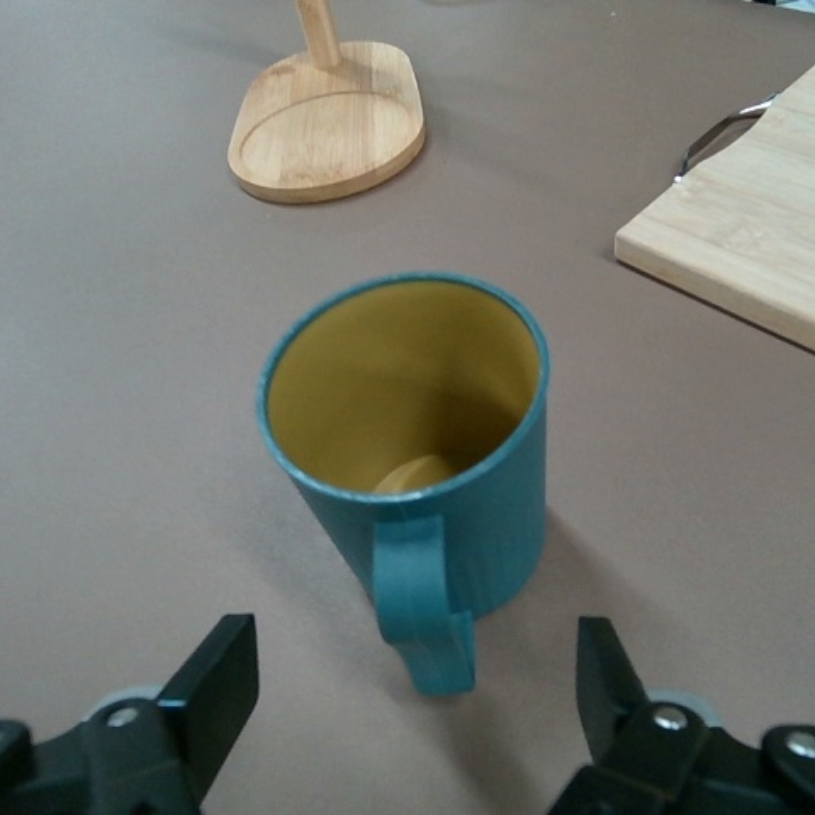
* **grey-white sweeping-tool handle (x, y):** Not found.
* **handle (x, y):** column 427, row 613
